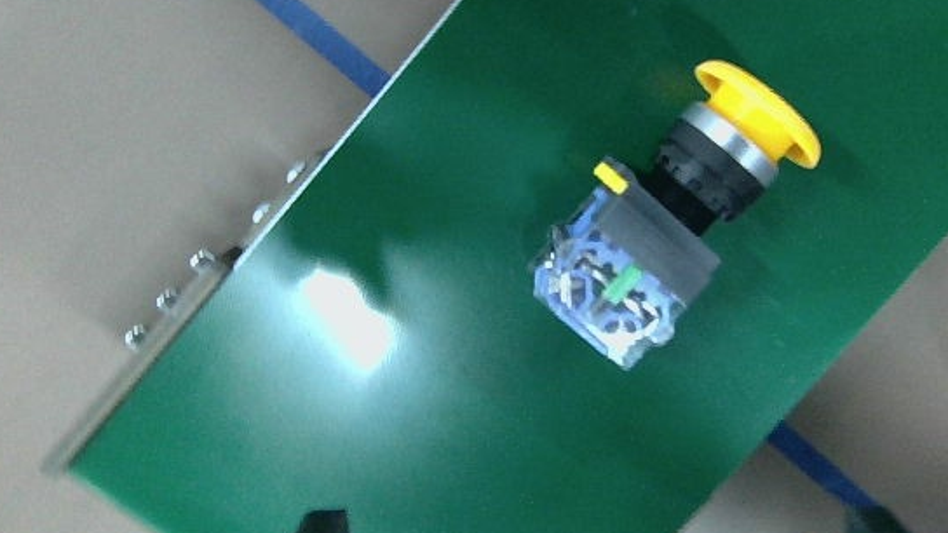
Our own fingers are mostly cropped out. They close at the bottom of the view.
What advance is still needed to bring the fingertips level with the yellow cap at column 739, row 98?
55 mm forward.
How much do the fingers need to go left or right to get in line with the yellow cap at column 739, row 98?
It comes to 39 mm to the right.
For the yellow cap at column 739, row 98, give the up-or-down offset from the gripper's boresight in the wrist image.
That's 86 mm up, gripper frame.
